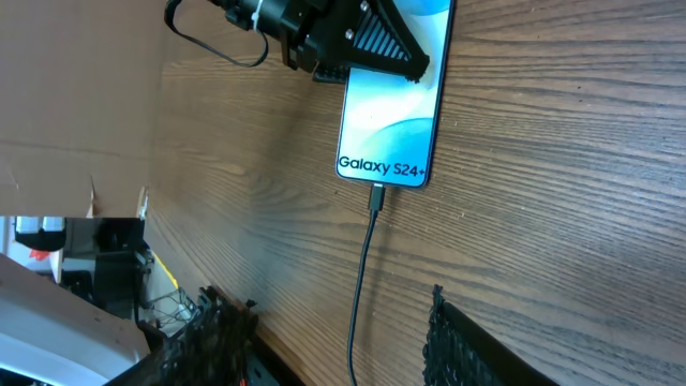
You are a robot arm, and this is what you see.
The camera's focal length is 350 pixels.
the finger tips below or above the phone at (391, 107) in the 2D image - below
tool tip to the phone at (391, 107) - 22.7 centimetres
